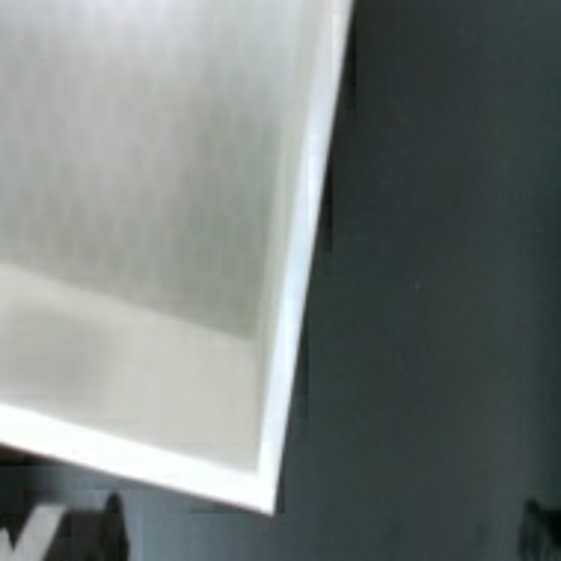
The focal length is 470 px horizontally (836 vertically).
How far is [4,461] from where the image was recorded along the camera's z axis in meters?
0.14

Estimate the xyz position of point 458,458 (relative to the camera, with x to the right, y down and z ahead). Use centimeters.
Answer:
(5.7, 3.2, 14.7)

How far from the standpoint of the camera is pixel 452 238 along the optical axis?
13.4cm

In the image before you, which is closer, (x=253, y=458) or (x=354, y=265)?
(x=253, y=458)

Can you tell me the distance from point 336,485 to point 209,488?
64 mm

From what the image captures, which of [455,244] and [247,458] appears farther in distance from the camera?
[455,244]

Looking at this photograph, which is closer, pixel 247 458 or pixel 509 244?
pixel 247 458

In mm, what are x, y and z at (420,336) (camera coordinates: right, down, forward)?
(42, 10, 139)

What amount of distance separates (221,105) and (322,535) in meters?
0.08

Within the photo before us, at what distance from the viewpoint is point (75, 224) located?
12.2cm

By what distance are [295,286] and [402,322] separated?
64mm

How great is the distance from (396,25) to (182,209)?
63 mm

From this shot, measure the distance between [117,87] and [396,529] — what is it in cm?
11.2

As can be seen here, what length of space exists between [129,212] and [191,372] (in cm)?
3.0

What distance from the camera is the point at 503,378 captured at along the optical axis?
0.14 meters

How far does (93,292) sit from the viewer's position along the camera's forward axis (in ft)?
0.41

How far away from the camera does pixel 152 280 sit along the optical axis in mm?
125

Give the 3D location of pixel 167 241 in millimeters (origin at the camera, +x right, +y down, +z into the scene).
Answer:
(-30, -6, 123)

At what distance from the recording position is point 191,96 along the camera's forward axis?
0.12 metres

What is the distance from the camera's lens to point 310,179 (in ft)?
0.26

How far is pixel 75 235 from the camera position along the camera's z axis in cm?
12.2
